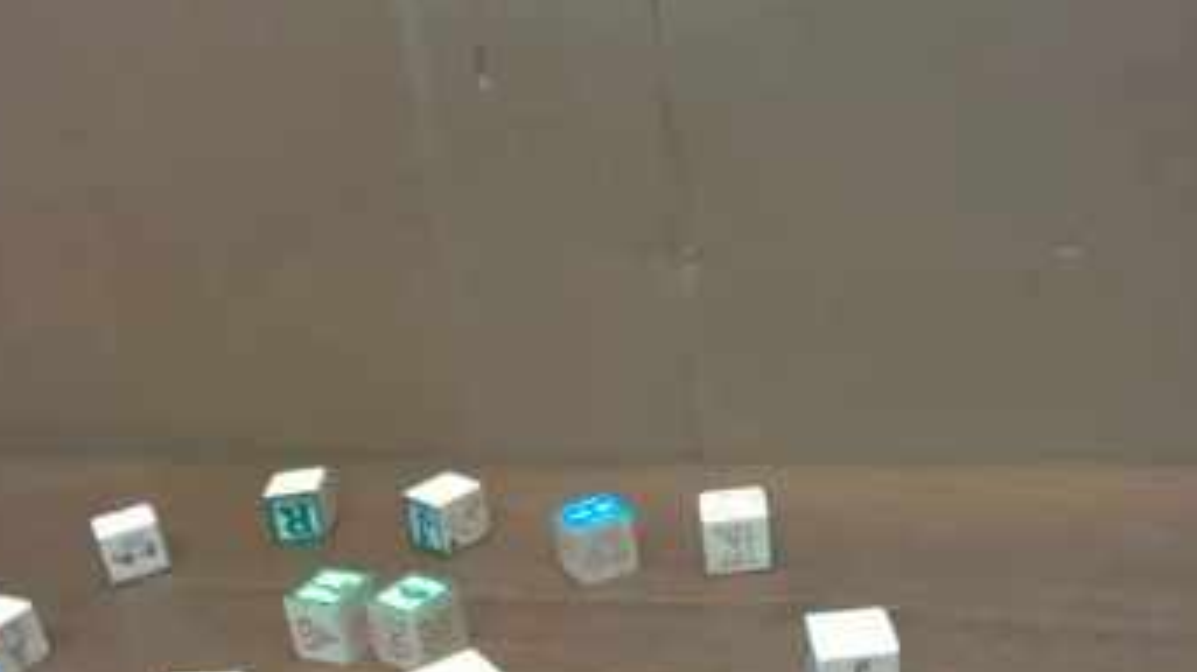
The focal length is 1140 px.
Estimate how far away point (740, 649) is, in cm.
47.9
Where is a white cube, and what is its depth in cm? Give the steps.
Location: (848, 635)
Edge pixels: (808, 668), (896, 661)
Span in pixels = √((896 - 808)² + (668 - 661)²) = 88 px
Real span ≈ 3.2 cm
Depth = focal length · real span / span in pixels = 1140 · 3.2 / 88 = 41.5 cm
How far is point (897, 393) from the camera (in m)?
0.613
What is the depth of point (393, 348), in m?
0.696
